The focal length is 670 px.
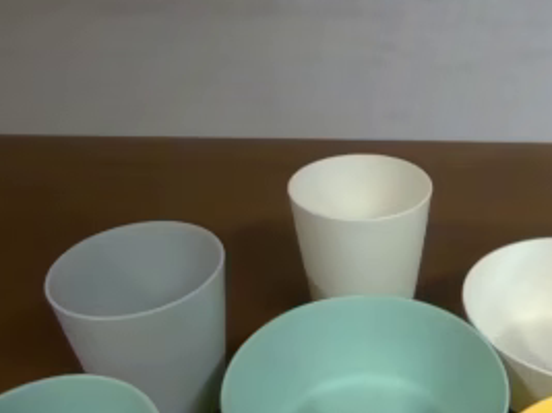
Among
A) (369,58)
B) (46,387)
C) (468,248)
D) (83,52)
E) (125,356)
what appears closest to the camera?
(46,387)

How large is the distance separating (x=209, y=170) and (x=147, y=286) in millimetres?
266

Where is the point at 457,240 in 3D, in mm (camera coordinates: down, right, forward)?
(24, 127, 457)

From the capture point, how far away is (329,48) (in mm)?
600

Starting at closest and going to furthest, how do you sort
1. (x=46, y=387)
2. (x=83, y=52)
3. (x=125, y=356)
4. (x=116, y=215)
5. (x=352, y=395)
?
1. (x=46, y=387)
2. (x=125, y=356)
3. (x=352, y=395)
4. (x=116, y=215)
5. (x=83, y=52)

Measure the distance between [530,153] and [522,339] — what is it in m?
0.27

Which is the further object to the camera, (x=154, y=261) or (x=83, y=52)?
(x=83, y=52)

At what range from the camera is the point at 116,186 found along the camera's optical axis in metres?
0.58

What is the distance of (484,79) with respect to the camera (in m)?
0.58

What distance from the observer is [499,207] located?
491 mm

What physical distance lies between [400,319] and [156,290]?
0.12 metres

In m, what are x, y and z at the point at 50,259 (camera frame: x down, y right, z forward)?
(0.037, -0.154, 0.488)

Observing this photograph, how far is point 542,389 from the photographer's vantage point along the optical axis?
27.3cm

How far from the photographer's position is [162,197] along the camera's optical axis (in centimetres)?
55.9

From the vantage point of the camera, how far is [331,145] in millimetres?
621

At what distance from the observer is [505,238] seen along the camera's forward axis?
0.45m

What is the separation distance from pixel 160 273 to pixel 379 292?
111 mm

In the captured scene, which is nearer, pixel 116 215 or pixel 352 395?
pixel 352 395

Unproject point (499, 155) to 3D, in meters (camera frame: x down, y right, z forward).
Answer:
(-0.045, 0.196, 0.573)

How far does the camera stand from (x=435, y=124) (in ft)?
1.99

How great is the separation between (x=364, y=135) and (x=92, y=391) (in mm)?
436

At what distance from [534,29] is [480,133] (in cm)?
10.1
